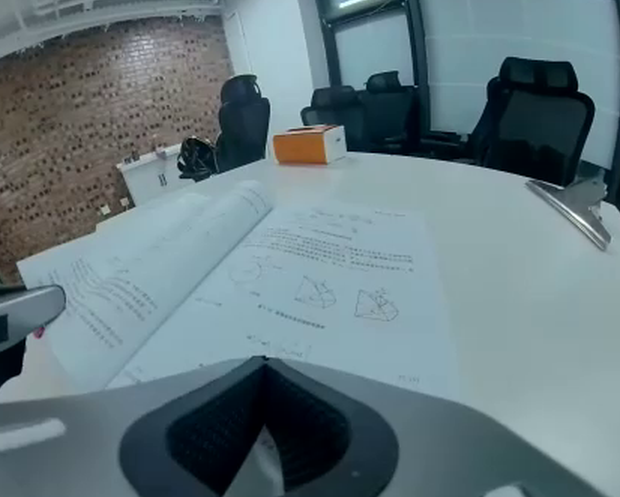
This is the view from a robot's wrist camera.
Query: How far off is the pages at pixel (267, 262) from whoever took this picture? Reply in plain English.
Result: I'd estimate 18.6 centimetres.
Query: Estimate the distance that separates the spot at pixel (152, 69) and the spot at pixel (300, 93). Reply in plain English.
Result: Around 170.3 centimetres, point to point.
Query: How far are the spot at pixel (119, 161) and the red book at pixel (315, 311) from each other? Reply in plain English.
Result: I don't see any red book in this image.
